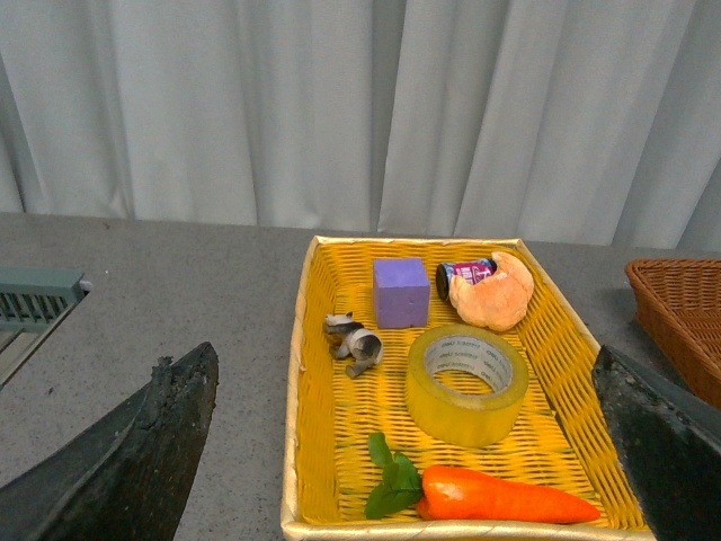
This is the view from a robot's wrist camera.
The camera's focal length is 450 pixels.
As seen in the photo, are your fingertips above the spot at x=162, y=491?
Yes
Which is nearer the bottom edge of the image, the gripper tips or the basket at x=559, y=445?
The basket at x=559, y=445
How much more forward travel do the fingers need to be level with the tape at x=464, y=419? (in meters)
0.187m
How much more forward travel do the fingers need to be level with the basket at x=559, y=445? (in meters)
0.191m
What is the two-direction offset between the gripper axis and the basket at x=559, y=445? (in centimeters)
Right by 16.8cm / down by 26.3cm
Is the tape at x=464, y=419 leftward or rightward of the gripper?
Right
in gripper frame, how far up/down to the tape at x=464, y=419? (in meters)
Down by 0.224m
